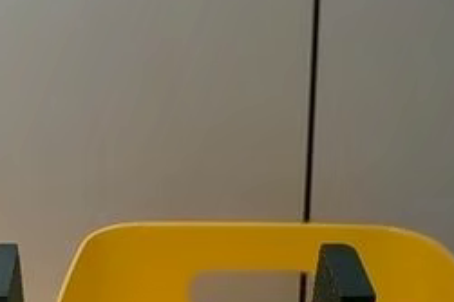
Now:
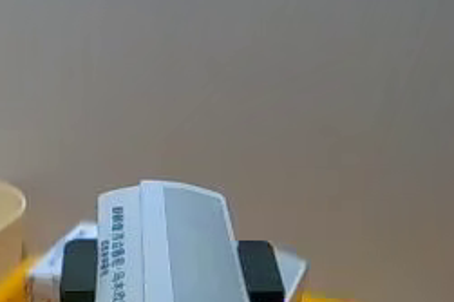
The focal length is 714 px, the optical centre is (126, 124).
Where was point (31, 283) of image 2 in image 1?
out of view
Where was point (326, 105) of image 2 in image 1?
out of view
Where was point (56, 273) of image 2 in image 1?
out of view
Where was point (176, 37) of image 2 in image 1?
out of view
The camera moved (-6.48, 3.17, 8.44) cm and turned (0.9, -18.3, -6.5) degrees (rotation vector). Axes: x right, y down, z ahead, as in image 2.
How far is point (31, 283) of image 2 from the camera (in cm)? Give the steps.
Match in image 1: out of view, so can't triangulate
Depth ≈ 28.8 cm
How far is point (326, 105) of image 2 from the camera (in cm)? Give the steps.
Match in image 1: out of view, so can't triangulate
Depth ≈ 38.2 cm
